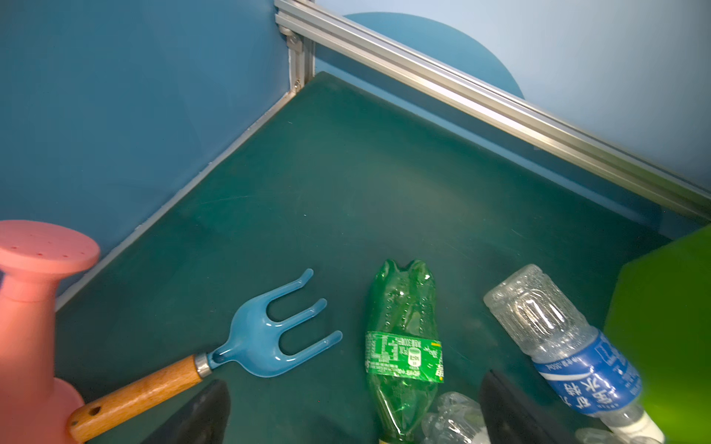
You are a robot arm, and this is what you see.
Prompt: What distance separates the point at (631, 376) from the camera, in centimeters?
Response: 20.7 cm or so.

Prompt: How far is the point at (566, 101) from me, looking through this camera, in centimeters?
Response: Depth: 32.5 cm.

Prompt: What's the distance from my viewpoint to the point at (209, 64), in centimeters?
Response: Approximately 29.5 cm.

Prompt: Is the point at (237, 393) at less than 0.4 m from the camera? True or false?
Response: True.

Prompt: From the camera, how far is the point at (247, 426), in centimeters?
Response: Somewhere near 20.1 cm.

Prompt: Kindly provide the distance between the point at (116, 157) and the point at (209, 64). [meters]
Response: Around 0.142 m, point to point.

